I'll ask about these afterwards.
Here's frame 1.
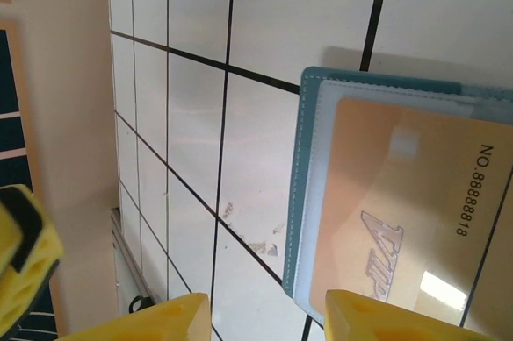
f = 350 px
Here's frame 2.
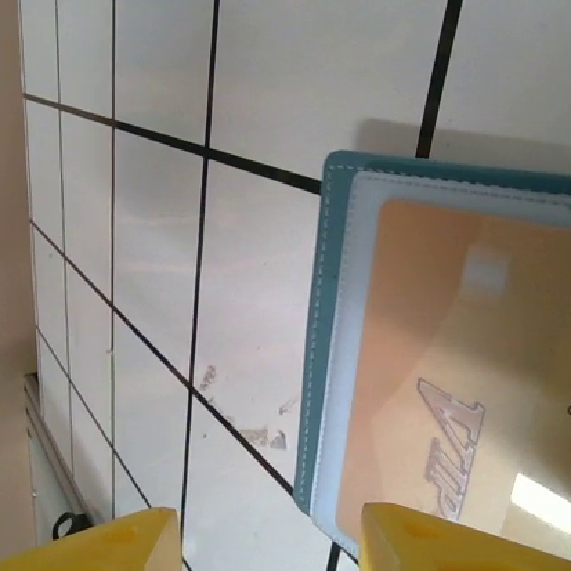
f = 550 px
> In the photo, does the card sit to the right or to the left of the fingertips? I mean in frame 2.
Right.
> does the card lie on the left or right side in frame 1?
Right.
